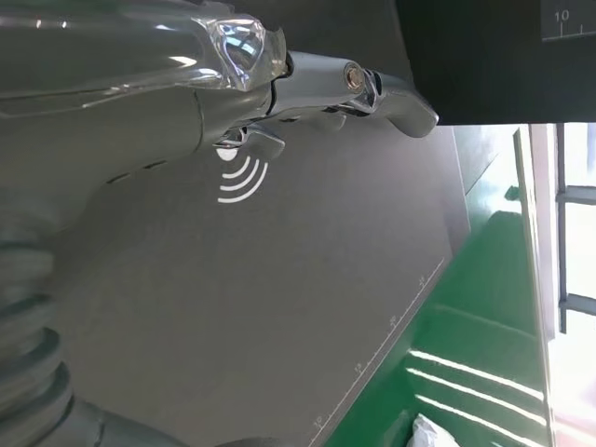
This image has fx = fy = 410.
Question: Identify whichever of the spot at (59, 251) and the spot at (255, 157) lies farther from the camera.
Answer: The spot at (255, 157), it's more distant.

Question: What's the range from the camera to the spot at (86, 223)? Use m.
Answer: It's 0.166 m away.

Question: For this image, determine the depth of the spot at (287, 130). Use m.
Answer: Its depth is about 0.240 m.

